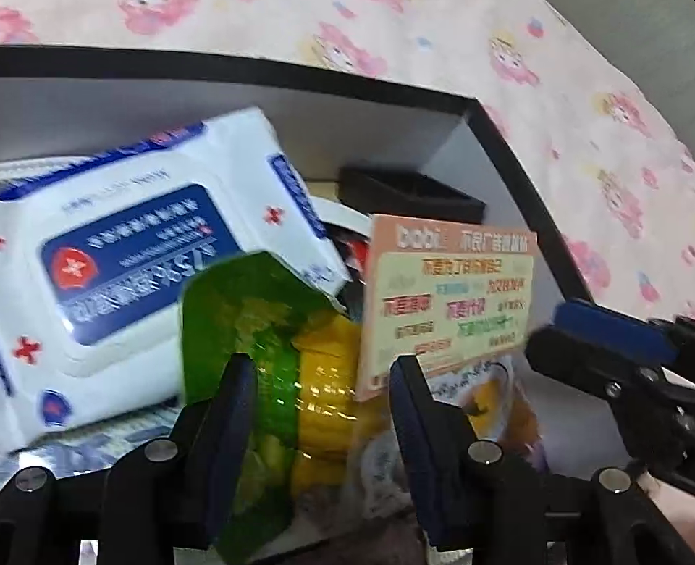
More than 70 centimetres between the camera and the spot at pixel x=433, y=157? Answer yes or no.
no
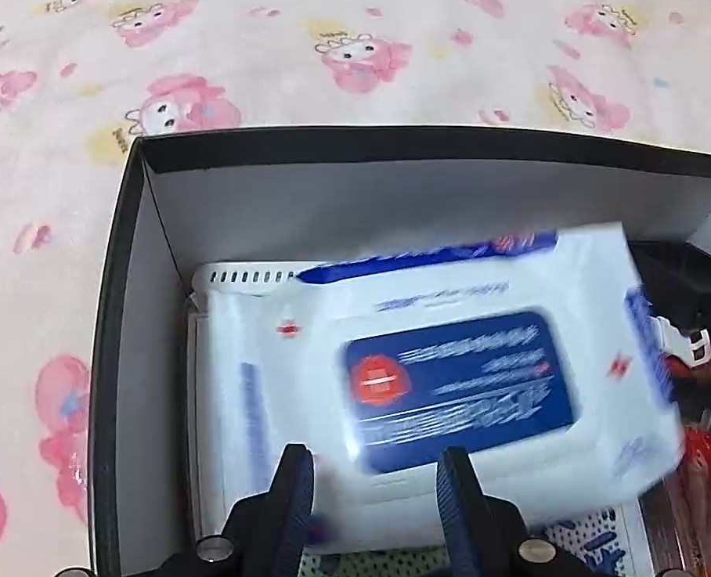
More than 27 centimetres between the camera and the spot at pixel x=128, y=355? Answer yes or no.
no
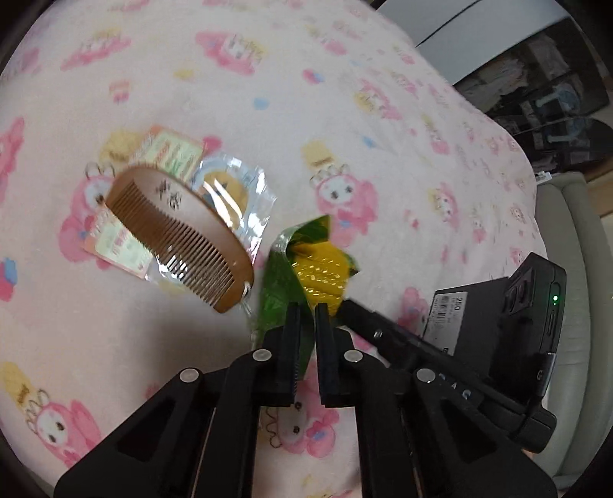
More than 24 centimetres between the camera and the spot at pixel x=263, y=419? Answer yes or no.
no
